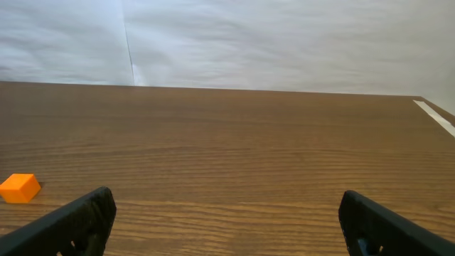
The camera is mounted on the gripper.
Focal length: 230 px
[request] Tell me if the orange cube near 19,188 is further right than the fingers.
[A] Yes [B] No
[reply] [B] No
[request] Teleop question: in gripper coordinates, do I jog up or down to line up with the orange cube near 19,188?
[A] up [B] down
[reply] [B] down
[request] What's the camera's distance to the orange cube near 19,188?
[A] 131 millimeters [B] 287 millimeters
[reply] [B] 287 millimeters
